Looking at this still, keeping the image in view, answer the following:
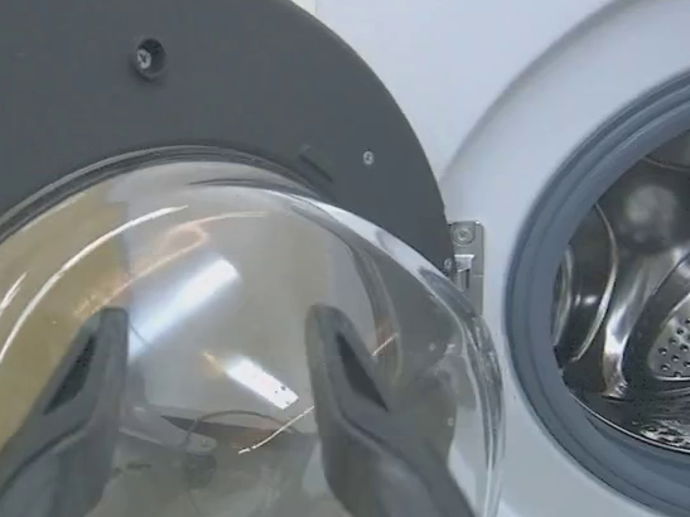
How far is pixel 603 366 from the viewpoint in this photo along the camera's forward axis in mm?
856

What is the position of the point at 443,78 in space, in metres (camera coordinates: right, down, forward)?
(0.064, -0.121, 0.439)

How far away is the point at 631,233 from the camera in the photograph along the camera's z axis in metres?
0.816

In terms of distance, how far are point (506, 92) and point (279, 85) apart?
0.208 metres

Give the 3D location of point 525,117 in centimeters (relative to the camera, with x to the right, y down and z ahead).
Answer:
(12.0, -9.5, 45.3)

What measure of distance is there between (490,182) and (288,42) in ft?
0.742

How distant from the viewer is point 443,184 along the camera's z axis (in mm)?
469

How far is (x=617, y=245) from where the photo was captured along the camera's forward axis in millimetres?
820

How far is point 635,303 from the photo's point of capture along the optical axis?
833 millimetres

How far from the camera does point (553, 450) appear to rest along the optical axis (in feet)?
1.674

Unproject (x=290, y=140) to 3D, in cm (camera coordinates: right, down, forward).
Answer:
(-2.7, -5.6, 29.5)

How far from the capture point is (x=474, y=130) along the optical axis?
0.452 meters

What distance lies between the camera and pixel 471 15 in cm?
42.5

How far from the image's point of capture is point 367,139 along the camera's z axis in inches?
13.44

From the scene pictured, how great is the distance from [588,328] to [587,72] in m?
0.495
